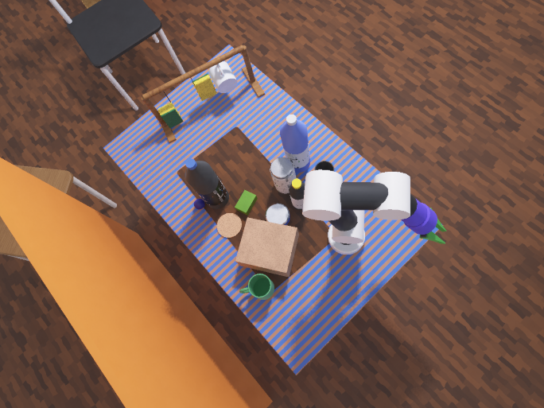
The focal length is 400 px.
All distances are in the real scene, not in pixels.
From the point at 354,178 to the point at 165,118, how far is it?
29.22 inches

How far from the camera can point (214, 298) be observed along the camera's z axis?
2.117 metres

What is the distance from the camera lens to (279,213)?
4.547 ft

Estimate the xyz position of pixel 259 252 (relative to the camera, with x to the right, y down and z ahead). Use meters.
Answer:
(-0.040, 0.157, 1.294)

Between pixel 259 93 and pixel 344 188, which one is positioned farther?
pixel 259 93

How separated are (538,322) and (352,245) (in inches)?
47.63

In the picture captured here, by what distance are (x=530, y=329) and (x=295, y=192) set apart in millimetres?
1429

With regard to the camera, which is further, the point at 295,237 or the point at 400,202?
the point at 295,237

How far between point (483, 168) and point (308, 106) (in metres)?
1.041

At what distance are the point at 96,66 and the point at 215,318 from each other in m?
1.495

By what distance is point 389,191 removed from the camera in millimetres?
1001

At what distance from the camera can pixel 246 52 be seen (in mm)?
1436

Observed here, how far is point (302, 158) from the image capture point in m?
1.362

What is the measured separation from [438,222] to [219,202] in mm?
722

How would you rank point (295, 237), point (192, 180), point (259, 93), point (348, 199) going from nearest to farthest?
1. point (348, 199)
2. point (192, 180)
3. point (295, 237)
4. point (259, 93)

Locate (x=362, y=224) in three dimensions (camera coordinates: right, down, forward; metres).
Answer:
(0.267, 0.061, 1.174)

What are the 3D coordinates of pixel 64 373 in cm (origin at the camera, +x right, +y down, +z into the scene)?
(-108.1, 88.0, 209.9)

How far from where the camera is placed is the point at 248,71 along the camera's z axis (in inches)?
60.47

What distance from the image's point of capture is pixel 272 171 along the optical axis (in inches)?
51.80

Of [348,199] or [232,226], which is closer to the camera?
[348,199]

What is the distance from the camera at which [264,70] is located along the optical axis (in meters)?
2.539

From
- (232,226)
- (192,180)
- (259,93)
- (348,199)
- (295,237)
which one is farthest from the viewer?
(259,93)

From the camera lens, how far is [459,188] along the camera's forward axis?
2.128 m
